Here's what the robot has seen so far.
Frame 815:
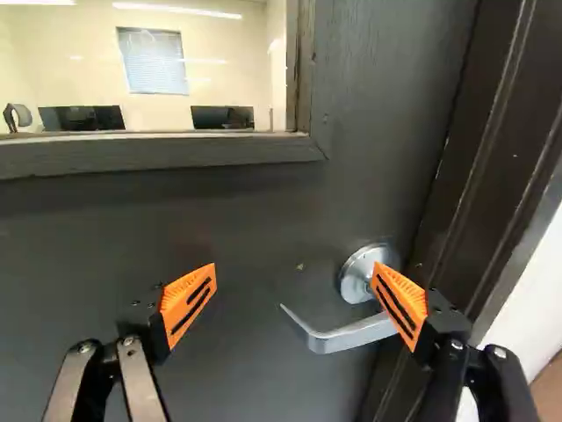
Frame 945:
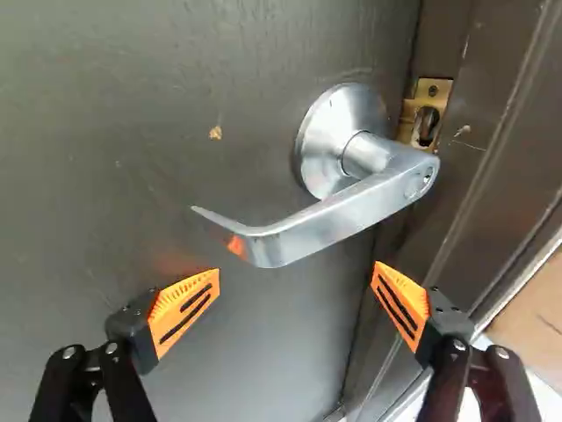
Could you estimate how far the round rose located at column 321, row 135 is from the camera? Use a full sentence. The distance between the lens and the round rose located at column 321, row 135 is 144 millimeters.
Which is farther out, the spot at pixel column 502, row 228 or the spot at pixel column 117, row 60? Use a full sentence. Seen from the camera, of the spot at pixel column 502, row 228 and the spot at pixel column 117, row 60 the further one is the spot at pixel column 502, row 228.
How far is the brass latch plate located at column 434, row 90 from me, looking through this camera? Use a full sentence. By my estimate, the brass latch plate located at column 434, row 90 is 144 millimeters from the camera.
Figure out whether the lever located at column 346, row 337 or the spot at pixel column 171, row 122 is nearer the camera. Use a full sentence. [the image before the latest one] Between the spot at pixel column 171, row 122 and the lever located at column 346, row 337, the one more in the foreground is the spot at pixel column 171, row 122.
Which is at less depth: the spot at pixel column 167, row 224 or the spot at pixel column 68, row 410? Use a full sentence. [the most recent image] Between the spot at pixel column 68, row 410 and the spot at pixel column 167, row 224, the nearer to the camera turns out to be the spot at pixel column 68, row 410.
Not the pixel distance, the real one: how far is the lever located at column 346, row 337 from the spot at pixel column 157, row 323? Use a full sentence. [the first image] Measured in 3D, the distance from the lever located at column 346, row 337 to the spot at pixel column 157, row 323 is 148 millimeters.
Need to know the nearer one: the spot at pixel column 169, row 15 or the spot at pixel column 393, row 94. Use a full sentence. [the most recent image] From the camera's viewpoint, the closer of the spot at pixel column 169, row 15 and the spot at pixel column 393, row 94 is the spot at pixel column 169, row 15.
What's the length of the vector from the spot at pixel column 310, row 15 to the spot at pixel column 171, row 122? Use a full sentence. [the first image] The straight-line distance between the spot at pixel column 310, row 15 and the spot at pixel column 171, row 122 is 119 millimeters.
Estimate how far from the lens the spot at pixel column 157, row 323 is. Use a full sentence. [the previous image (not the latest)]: The spot at pixel column 157, row 323 appears at a camera distance of 113 millimeters.
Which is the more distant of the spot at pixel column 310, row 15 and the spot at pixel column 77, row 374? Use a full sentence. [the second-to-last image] Out of the spot at pixel column 310, row 15 and the spot at pixel column 77, row 374, the one further from the camera is the spot at pixel column 310, row 15.
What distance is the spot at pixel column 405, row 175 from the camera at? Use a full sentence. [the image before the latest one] The spot at pixel column 405, row 175 has a depth from the camera of 216 millimeters.
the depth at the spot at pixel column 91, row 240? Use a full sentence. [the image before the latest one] The spot at pixel column 91, row 240 sits 149 millimeters from the camera.
